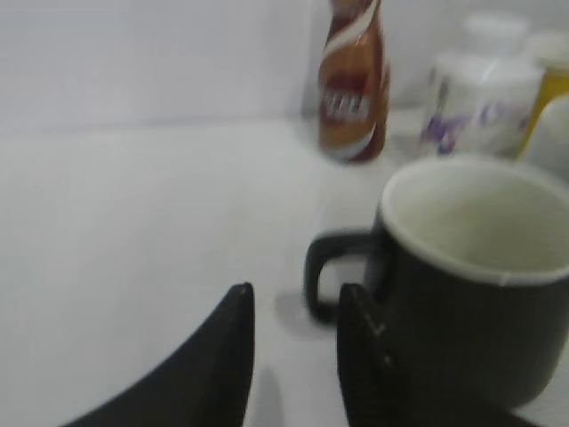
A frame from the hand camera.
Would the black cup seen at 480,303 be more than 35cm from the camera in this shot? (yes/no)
no
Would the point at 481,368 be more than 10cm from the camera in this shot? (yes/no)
yes
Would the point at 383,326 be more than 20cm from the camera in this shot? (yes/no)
no
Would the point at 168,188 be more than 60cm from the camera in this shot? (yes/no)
no
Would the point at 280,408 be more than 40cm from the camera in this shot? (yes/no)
no
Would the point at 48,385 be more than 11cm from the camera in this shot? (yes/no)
yes
